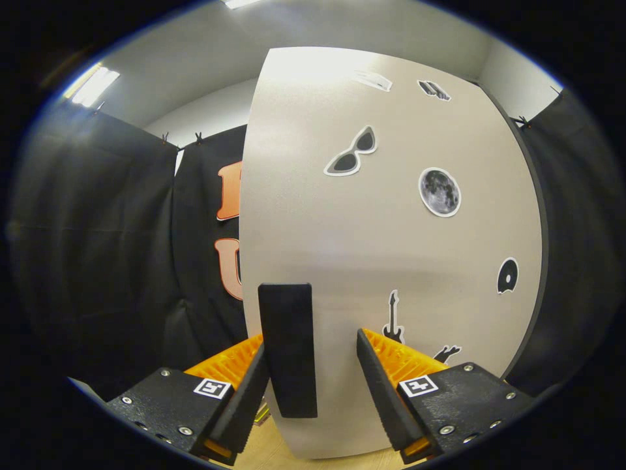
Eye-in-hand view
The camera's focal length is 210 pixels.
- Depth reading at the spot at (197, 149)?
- 1025 millimeters
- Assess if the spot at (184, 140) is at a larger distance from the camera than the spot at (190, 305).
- yep
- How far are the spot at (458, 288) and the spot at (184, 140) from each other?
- 1592 millimeters
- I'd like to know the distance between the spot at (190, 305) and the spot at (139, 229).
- 494 millimeters
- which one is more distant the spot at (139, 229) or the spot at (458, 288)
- the spot at (139, 229)
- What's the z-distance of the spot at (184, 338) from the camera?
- 800 millimeters
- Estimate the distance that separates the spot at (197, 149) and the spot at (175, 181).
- 252 millimeters
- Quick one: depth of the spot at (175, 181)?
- 997 millimeters
